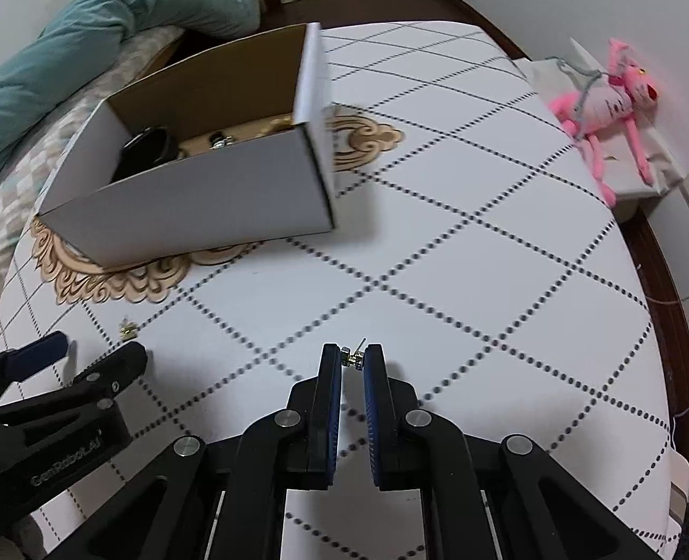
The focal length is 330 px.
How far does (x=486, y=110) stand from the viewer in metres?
0.20

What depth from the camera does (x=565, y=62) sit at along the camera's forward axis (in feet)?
1.75

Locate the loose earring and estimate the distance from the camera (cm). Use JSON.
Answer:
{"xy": [129, 329], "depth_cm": 16.8}

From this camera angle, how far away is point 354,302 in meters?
0.16

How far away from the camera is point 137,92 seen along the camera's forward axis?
182 millimetres

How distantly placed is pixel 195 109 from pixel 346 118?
4.63 inches

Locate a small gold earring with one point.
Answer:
(354,357)

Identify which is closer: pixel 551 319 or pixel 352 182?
pixel 551 319

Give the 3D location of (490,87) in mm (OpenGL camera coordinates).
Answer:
(118, 155, -212)

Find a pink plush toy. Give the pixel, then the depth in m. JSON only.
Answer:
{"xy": [604, 106], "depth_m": 0.428}

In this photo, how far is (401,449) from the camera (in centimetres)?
6.7

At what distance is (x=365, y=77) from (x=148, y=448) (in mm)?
304

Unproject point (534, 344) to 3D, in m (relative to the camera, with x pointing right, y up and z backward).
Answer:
(0.088, -0.031, -0.132)

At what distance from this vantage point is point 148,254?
0.18 metres

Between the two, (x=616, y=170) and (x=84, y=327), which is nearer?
(x=84, y=327)

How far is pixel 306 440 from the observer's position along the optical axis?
0.230 feet

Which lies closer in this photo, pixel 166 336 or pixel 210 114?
pixel 166 336

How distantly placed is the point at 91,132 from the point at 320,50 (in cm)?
17.8

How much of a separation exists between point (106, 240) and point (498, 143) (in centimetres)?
25.7

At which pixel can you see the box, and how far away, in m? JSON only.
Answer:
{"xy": [195, 197], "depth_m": 0.139}

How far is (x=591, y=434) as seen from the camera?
4.23 inches
